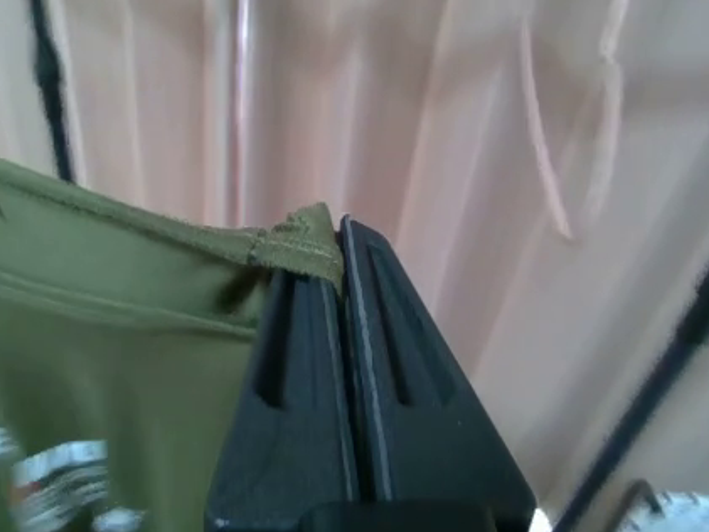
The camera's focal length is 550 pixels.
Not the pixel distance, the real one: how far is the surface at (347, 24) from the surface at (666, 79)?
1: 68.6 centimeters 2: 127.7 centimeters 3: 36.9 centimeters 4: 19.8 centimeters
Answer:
3
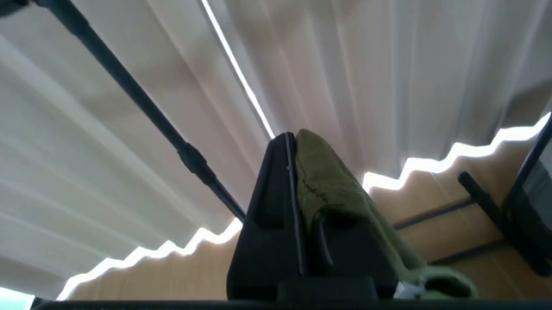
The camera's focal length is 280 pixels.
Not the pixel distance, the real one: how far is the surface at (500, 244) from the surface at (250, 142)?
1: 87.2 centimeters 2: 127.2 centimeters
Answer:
1
